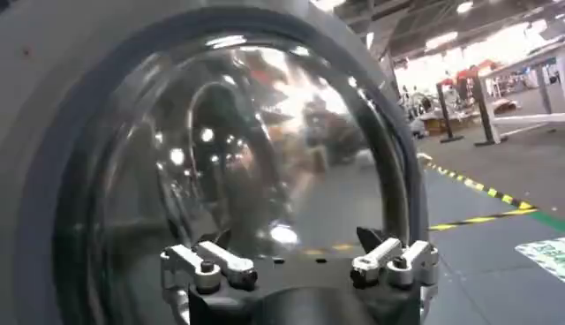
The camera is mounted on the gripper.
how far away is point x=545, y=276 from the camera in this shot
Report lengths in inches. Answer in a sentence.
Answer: The distance from the camera to point x=545, y=276 comes out to 38.9 in.
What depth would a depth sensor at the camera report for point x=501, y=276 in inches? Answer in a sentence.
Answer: The estimated depth of point x=501, y=276 from the camera is 41.5 in.
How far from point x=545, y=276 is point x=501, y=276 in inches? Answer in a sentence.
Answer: Point x=501, y=276 and point x=545, y=276 are 4.7 in apart.
